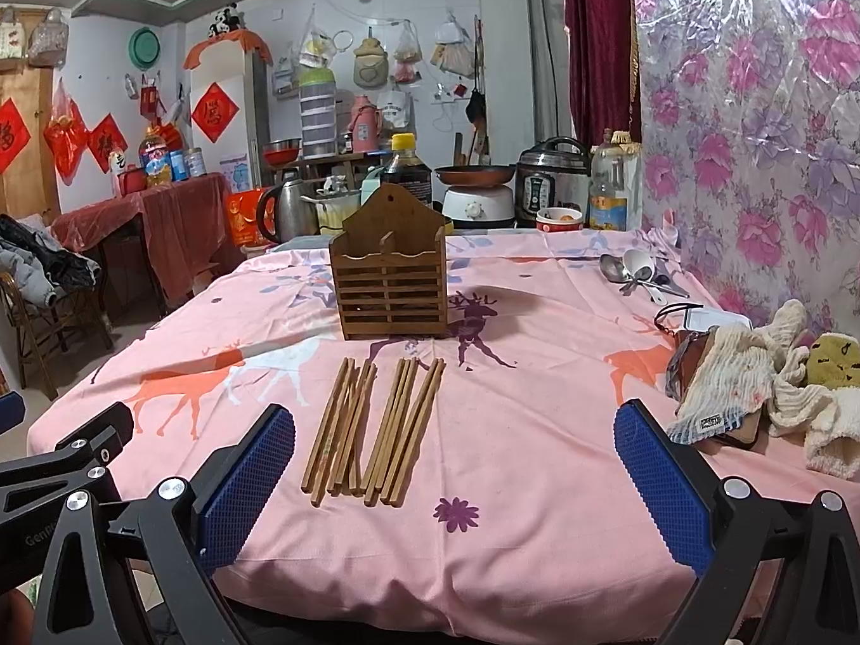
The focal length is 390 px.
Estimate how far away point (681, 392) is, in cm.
35.7
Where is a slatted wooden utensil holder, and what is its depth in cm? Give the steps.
Location: (386, 257)
Opposite edges: (330, 263), (445, 259)
Span in the image = √((445 − 330)² + (263 − 259)²) = 115 px
True span ≈ 15.0 cm
Depth = focal length × true span ÷ span in the image = 390 × 15.0 ÷ 115 = 50.9 cm
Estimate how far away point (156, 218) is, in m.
1.459
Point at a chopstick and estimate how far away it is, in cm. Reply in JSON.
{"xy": [425, 403], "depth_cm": 38.6}
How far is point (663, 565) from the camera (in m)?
0.188
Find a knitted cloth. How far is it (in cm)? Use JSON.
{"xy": [732, 382], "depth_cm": 29.8}
